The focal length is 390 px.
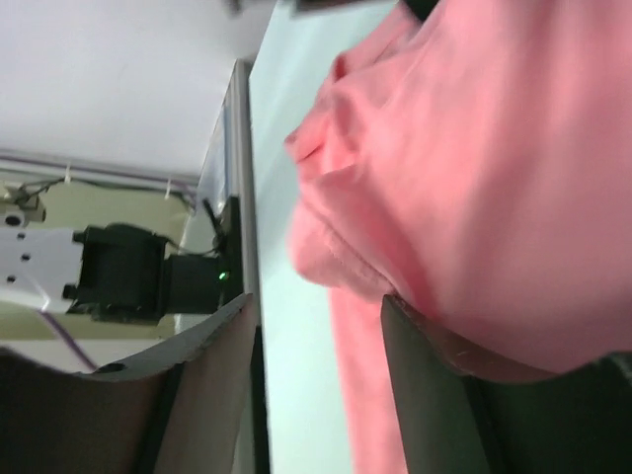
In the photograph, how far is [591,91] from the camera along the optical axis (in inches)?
3.88

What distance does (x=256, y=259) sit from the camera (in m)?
0.351

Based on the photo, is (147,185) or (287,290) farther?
(147,185)

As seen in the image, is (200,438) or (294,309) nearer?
(200,438)

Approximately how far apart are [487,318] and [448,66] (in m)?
0.087

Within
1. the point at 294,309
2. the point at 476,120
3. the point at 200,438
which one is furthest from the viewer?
the point at 294,309

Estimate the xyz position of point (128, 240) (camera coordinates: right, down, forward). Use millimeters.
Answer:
(-171, -4, 330)

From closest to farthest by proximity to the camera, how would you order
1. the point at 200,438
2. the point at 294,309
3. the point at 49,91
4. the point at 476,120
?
1. the point at 200,438
2. the point at 476,120
3. the point at 294,309
4. the point at 49,91

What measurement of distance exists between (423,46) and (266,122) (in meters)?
0.236

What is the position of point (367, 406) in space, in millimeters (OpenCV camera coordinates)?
(19, 69, 161)

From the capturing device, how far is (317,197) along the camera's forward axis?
157mm

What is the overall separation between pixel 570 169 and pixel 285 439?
0.795 feet

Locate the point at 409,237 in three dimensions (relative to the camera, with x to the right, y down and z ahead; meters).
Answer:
(0.032, -0.003, 0.140)

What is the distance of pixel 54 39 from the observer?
0.433 m

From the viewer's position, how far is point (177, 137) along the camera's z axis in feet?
1.979

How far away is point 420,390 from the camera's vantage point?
0.094m

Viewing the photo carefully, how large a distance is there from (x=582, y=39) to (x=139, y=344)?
1.752m

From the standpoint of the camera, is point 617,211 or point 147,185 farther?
point 147,185

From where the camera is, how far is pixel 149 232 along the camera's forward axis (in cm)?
35.1

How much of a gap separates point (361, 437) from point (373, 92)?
0.150 metres

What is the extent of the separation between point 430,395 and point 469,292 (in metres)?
0.050

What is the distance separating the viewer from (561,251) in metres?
0.104

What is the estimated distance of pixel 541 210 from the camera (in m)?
0.108
